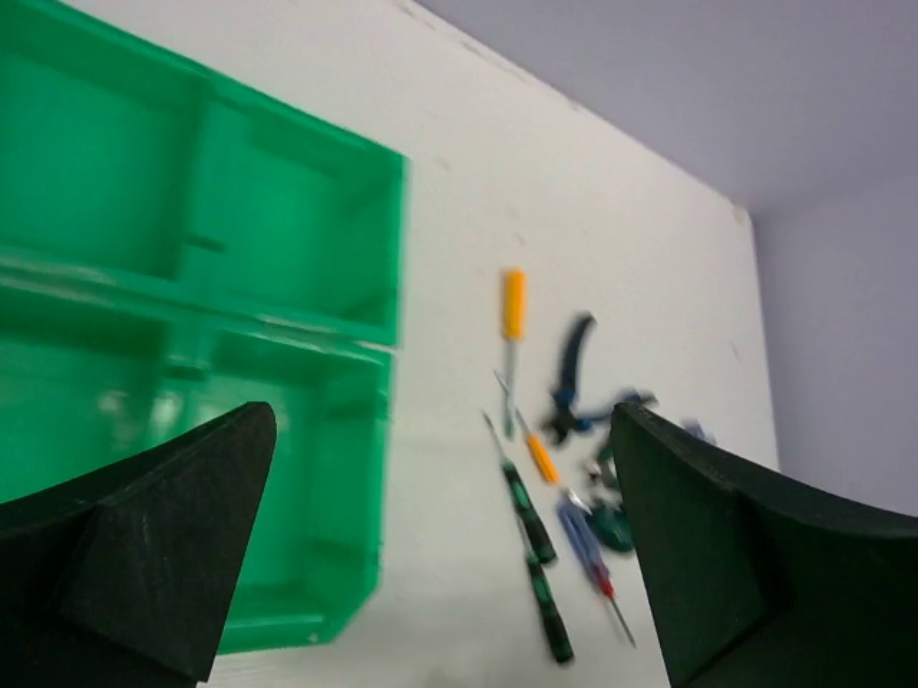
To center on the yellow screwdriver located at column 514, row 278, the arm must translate right.
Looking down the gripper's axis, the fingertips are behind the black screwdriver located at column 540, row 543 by 9.8 cm.
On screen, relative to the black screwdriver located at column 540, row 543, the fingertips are higher.
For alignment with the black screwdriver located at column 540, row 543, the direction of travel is right.
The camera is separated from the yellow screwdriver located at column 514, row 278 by 52.9 cm.
